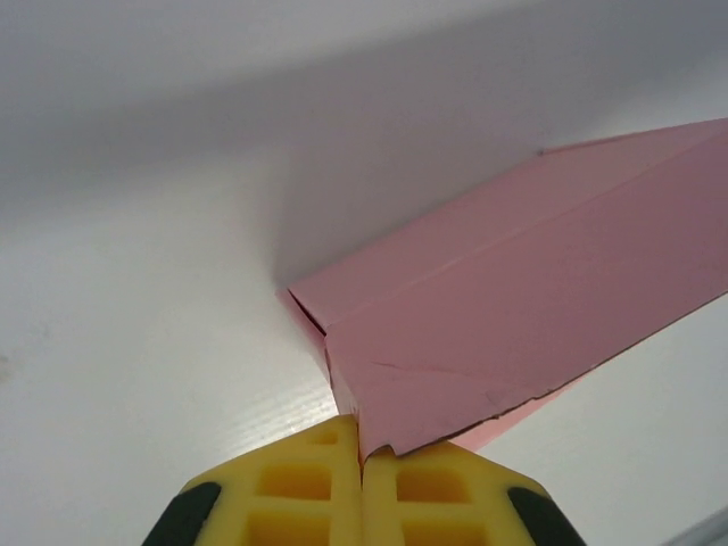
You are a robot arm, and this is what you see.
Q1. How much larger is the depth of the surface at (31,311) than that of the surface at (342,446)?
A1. 10.0 centimetres

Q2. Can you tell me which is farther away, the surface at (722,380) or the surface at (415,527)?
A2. the surface at (722,380)

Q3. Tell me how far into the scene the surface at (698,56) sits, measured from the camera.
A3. 23.4 centimetres

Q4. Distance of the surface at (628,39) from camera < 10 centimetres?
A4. no

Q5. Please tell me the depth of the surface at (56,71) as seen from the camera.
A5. 16.6 centimetres

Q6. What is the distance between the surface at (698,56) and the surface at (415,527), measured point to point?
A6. 28.7 centimetres

